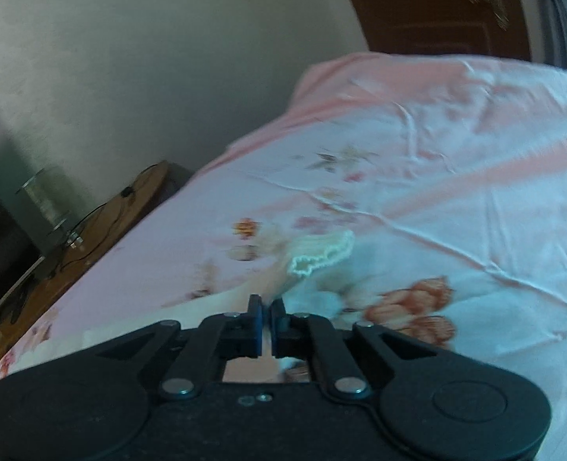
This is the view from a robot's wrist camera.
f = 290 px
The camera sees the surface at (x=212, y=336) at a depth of 82 millimetres.
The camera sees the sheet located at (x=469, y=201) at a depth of 197 millimetres.
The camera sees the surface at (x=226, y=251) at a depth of 276 millimetres.
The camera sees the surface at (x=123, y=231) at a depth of 684 millimetres.
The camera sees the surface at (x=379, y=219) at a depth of 227 millimetres.
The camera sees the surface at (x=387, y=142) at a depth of 307 millimetres.
